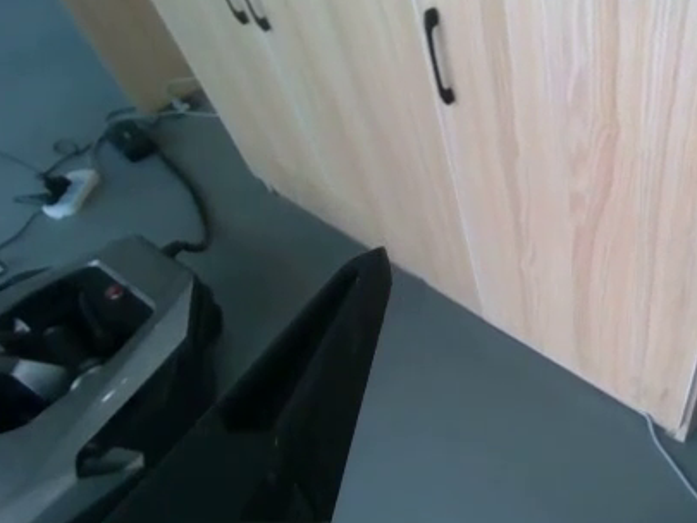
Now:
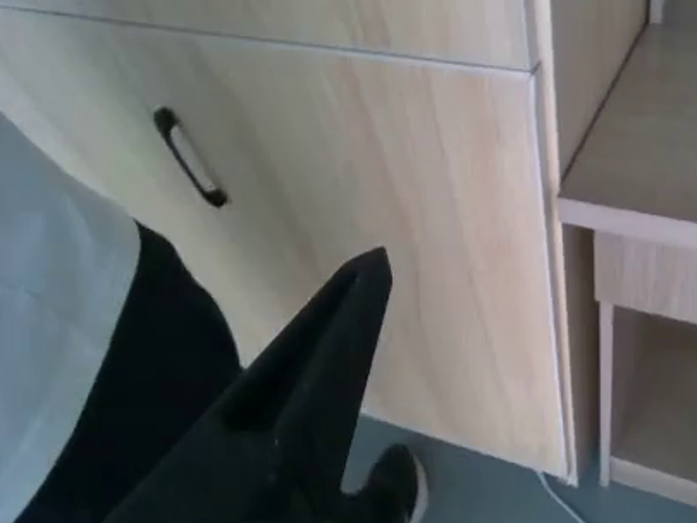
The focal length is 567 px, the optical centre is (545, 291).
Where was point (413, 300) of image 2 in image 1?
[593, 218]
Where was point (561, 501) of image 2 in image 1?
[664, 451]
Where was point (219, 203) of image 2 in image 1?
[449, 101]
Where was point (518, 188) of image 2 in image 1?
out of view
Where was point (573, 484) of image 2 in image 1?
[680, 439]
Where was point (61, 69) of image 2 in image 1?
out of view
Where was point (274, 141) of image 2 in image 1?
[520, 48]
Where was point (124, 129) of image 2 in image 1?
[390, 25]
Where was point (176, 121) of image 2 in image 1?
[439, 21]
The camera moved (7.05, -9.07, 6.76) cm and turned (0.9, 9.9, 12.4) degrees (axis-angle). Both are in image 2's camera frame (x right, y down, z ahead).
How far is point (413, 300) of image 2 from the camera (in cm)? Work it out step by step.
In image 1: (593, 218)
Lens distortion: small
Without the rotation = (593, 218) rotated by (-0.9, -9.9, -12.4) degrees = (480, 229)
Disparity in y = 229 - 300 = -71 px
Pixels from centre = 229 - 291 = -62 px
Depth = (focal length * move down - pixels from centre * move ahead) / disparity = (567 * (-9.07) - (-62) * 6.76) / (-71) = (-5142.69 - (-419.12)) / (-71) = -4723.57 / (-71) = 66.5 cm
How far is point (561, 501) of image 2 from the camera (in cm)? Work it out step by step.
In image 1: (664, 451)
Lens distortion: small
Without the rotation = (664, 451) rotated by (-0.9, -9.9, -12.4) degrees = (597, 438)
Disparity in y = 438 - 501 = -63 px
Pixels from centre = 438 - 291 = 147 px
Depth = (focal length * move down - pixels from centre * move ahead) / disparity = (567 * (-9.07) - 147 * 6.76) / (-63) = (-5142.69 - 993.72) / (-63) = -6136.41 / (-63) = 97.4 cm
